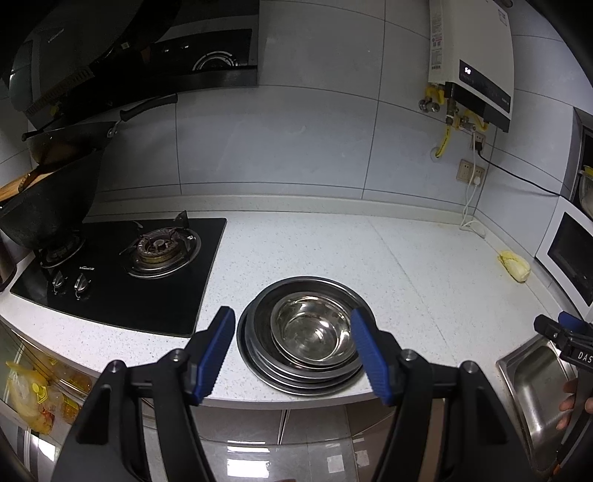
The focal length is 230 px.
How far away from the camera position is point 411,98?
0.525 metres

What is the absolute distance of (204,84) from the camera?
0.437 m

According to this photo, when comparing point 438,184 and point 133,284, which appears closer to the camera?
point 133,284

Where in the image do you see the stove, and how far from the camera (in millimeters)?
[122,274], 399 millimeters

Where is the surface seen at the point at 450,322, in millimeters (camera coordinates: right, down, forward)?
(319, 149, 366)

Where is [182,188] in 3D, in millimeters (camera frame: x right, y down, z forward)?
(-352, -194, 645)

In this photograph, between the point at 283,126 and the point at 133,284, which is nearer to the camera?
the point at 133,284

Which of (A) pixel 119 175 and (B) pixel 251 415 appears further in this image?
(B) pixel 251 415

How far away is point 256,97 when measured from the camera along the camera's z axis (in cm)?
51.5

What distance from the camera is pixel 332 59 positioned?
460 millimetres

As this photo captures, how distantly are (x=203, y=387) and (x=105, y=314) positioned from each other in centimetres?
41.0

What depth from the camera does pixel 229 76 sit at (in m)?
0.430

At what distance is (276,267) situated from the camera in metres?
0.480

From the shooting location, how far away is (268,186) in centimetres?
67.3

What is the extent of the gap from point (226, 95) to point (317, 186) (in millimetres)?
392

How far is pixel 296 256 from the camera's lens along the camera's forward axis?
520 millimetres

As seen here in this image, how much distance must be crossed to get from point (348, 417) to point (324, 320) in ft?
2.500

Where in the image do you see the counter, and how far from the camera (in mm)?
(408, 267), 513 mm

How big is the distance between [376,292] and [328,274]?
10.8 centimetres
